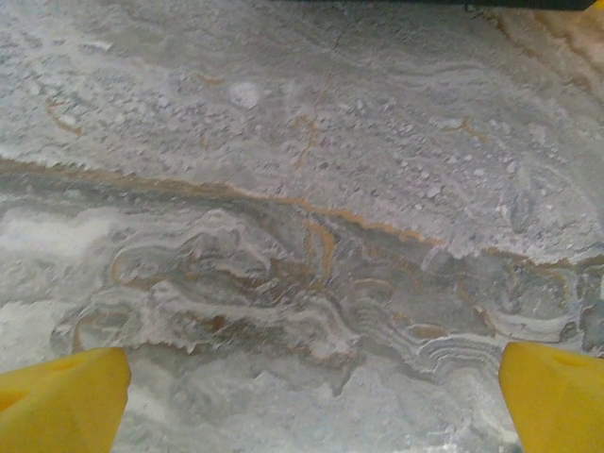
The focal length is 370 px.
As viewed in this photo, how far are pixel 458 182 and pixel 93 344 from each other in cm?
14.9

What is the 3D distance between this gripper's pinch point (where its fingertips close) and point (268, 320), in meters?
0.044

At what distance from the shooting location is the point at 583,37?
0.167 meters

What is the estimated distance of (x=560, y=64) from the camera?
0.164m

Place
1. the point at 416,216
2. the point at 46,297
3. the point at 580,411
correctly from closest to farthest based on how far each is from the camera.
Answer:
the point at 580,411
the point at 46,297
the point at 416,216

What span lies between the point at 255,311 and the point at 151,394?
0.045m

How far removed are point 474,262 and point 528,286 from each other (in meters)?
0.027

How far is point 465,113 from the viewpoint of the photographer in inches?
6.07

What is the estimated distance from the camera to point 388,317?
0.468 ft

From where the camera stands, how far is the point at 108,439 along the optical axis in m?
0.085

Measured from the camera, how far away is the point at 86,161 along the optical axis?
0.127 meters

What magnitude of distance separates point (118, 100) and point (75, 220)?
45 mm

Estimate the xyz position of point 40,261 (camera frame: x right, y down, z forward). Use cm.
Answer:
(-8.9, 1.2, 12.3)

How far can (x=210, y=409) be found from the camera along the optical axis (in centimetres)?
12.9

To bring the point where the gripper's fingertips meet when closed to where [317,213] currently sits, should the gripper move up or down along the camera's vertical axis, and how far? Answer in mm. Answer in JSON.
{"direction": "up", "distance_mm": 40}

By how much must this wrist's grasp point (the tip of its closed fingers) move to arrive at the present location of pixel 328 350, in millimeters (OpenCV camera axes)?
(7, 11, 45)

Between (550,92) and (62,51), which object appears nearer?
(62,51)

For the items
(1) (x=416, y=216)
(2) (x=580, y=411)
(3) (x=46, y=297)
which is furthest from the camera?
(1) (x=416, y=216)

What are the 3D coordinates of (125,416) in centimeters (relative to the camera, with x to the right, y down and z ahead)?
(-6.1, 6.4, 12.4)

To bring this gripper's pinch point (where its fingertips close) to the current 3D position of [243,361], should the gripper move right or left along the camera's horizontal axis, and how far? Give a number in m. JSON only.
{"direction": "left", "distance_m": 0.024}

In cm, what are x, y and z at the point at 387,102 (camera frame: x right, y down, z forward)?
(3.2, -5.0, 14.8)

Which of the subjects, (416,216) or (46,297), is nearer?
(46,297)

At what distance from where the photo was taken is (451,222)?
15.0cm

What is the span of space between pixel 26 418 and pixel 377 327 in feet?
0.358

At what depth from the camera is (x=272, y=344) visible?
0.441ft

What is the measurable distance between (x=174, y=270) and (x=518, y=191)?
0.143 metres

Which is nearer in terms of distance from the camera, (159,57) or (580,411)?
(580,411)
